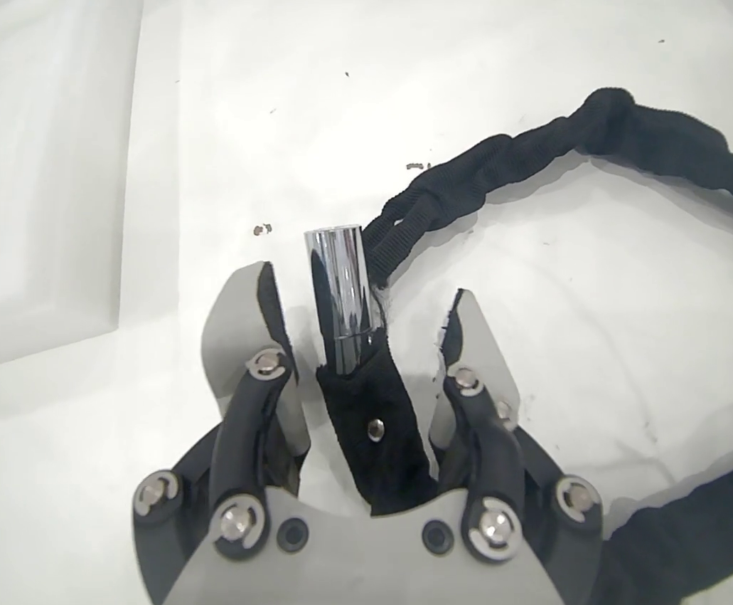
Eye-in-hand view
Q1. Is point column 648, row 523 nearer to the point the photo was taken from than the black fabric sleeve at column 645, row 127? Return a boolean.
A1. true

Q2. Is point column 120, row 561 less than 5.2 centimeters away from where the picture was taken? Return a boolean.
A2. false

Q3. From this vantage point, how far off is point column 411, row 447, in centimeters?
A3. 10.8

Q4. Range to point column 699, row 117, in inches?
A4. 5.8

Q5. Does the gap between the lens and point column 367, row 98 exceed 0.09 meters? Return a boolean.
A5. true

